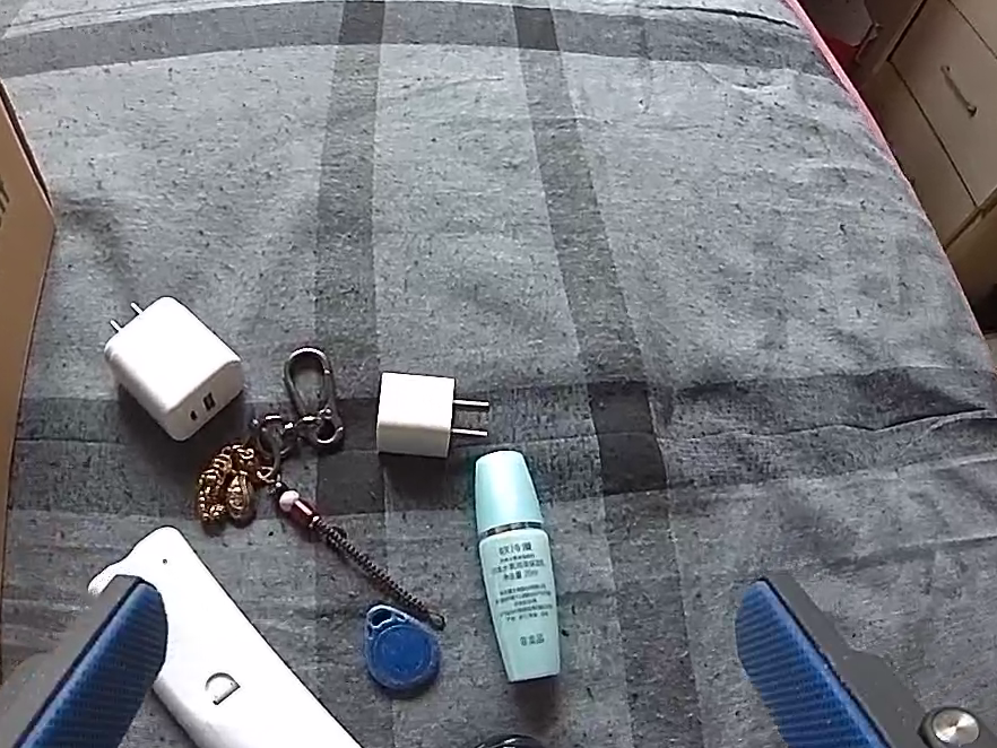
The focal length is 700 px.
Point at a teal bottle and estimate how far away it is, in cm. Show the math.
Position in the image: (517, 568)
Edge pixels: (481, 571), (551, 560)
Apparent size = √((551 − 481)² + (571 − 560)²) = 71 px
Real size ≈ 2.6 cm
Distance = focal length × real size / apparent size = 700 × 2.6 / 71 = 25.6 cm
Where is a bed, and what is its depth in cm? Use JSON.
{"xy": [471, 71], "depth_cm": 39.8}
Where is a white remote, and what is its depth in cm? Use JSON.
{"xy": [257, 710], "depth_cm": 21.6}
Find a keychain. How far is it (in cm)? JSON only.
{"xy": [274, 455], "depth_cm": 28.0}
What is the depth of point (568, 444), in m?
0.286
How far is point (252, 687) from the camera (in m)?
0.220
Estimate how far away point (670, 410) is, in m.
0.299
